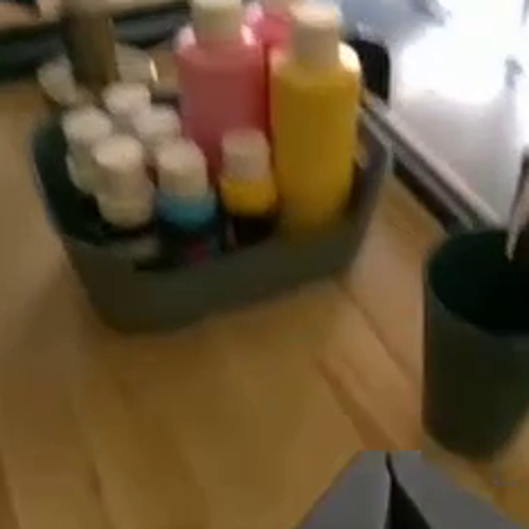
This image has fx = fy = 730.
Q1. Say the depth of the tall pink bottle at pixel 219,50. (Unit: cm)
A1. Close to 39.5 centimeters.

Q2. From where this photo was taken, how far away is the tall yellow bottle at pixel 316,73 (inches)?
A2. Somewhere near 15.2 inches.

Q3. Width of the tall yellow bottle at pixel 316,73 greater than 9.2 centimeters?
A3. No

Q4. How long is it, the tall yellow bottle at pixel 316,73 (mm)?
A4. Approximately 126 millimeters.

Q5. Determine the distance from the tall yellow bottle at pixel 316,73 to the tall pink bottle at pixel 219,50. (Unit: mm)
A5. approx 56 millimeters

